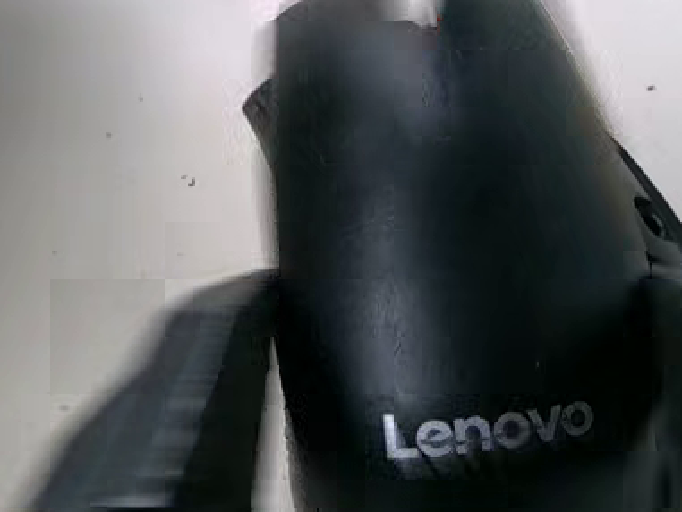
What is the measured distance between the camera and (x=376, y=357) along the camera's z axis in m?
0.084

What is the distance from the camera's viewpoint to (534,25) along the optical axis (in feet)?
0.371

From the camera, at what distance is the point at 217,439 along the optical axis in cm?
6.7

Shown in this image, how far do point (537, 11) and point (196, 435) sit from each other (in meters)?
0.093

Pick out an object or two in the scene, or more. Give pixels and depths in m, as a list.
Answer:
- glossy mouse cover (448, 303): 0.085 m

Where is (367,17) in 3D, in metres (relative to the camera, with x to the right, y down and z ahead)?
(0.004, -0.038, 0.110)

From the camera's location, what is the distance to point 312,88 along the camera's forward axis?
11.1 centimetres

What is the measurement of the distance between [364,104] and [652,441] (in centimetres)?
6.2

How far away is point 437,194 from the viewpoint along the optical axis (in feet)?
0.304

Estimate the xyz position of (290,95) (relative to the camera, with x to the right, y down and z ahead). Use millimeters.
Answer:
(-8, -26, 115)

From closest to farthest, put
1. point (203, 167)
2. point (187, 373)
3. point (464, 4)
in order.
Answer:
1. point (187, 373)
2. point (464, 4)
3. point (203, 167)

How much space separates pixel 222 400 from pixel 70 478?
0.051 feet

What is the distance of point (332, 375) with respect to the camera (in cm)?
8.7

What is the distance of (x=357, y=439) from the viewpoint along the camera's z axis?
0.082m

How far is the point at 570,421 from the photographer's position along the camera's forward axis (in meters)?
0.082

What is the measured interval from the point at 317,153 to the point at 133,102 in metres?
0.075

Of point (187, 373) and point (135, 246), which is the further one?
point (135, 246)

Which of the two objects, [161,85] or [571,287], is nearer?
[571,287]
